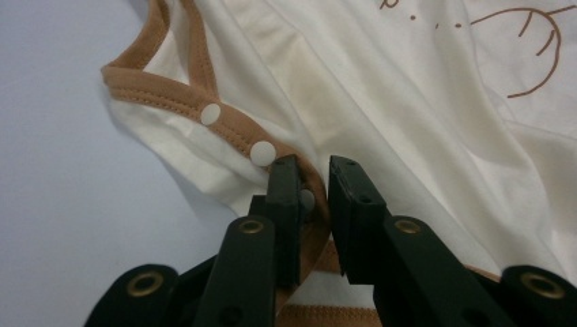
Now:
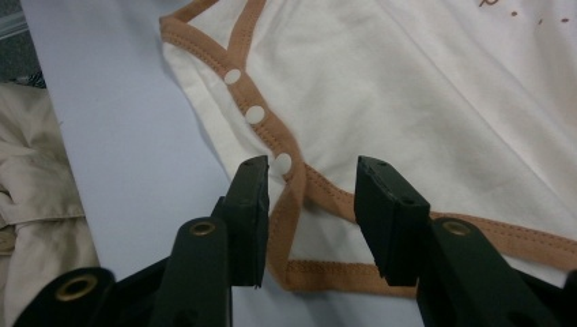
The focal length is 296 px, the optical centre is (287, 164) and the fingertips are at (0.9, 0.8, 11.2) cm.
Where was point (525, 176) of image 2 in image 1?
[427, 202]
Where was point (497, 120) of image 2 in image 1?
[399, 139]
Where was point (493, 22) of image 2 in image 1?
[394, 26]
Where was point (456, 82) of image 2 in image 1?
[359, 98]
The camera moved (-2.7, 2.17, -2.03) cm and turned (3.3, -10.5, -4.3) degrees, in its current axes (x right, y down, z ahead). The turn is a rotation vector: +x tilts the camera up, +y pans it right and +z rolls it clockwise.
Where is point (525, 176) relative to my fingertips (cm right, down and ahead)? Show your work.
In image 1: (427, 202)
Lens distortion: small
Corrected for the turn = (427, 202) rotated by (-3.3, 10.5, 4.3) degrees = (498, 239)
Disparity in y = 239 - 176 = 63 px
Pixels from centre = 239 - 164 = 75 px
Depth = (focal length * move down - pixels from centre * move ahead) / disparity = (296 * 2.17 - 75 * (-2.03)) / 63 = (642.32 - (-152.25)) / 63 = 794.57 / 63 = 12.6 cm
Right of the camera ≈ 10.3 cm
Down from the camera ≈ 0.5 cm
Offset = (right, down, depth) - fingertips = (10.3, 0.5, 12.6) - (0.9, 0.8, 11.2) = (9.4, -0.3, 1.4) cm
Between the fingers? no
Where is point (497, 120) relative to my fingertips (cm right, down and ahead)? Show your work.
In image 1: (399, 139)
Lens distortion: small
Corrected for the turn = (399, 139) rotated by (-3.3, 10.5, 4.3) degrees = (467, 166)
Disparity in y = 166 - 120 = 46 px
Pixels from centre = 166 - 164 = 2 px
Depth = (focal length * move down - pixels from centre * move ahead) / disparity = (296 * 2.17 - 2 * (-2.03)) / 46 = (642.32 - (-4.06)) / 46 = 646.38 / 46 = 14.1 cm
Right of the camera = (x - centre x) * depth / focal length = (497 - 287) * 14.1 / 296 = 10.0 cm
Down from the camera = (y - centre y) * depth / focal length = (120 - 164) * 14.1 / 296 = -2.1 cm
Offset = (right, down, depth) - fingertips = (10.0, -2.1, 14.1) - (0.9, 0.8, 11.2) = (9.1, -2.9, 2.9) cm
Between the fingers? no
